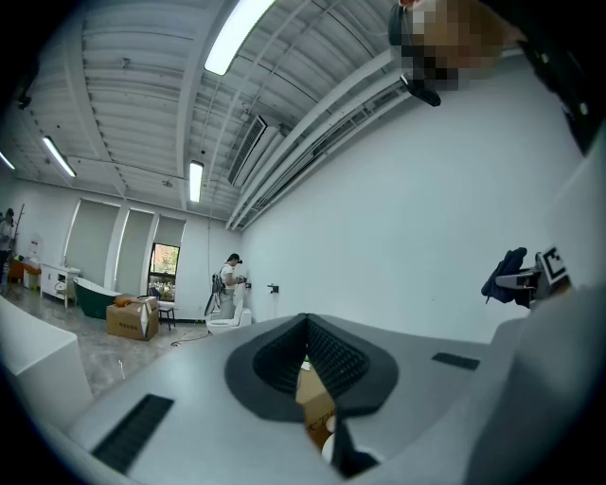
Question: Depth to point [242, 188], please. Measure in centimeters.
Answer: 212.7 centimeters

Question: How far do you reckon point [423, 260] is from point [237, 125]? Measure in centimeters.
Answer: 217.6 centimeters

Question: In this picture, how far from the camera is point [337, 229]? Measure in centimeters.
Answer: 123.1 centimeters

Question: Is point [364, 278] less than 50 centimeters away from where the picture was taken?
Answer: Nope

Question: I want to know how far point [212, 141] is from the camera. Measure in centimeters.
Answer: 145.4 centimeters

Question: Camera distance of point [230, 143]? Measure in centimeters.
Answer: 153.7 centimeters

